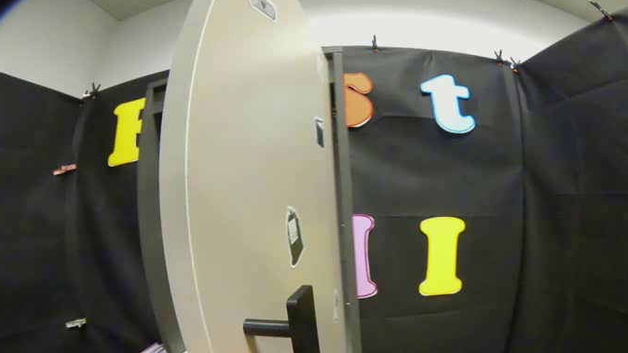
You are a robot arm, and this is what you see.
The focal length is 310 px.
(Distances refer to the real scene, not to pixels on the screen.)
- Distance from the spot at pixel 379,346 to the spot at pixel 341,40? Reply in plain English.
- Close to 116.8 centimetres.
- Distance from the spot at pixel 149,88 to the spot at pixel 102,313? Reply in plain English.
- Close to 94.5 centimetres.
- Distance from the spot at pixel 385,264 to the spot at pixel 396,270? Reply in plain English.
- Close to 3.9 centimetres.
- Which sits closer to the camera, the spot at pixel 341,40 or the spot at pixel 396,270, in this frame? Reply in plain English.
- The spot at pixel 396,270 is nearer the lens.
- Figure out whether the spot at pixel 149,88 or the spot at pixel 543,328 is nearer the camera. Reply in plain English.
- the spot at pixel 149,88
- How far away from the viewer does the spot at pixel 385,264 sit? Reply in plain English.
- Looks like 81.5 centimetres.
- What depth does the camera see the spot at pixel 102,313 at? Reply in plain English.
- I'd estimate 84.0 centimetres.
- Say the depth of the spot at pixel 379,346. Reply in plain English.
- 76.1 centimetres, roughly.
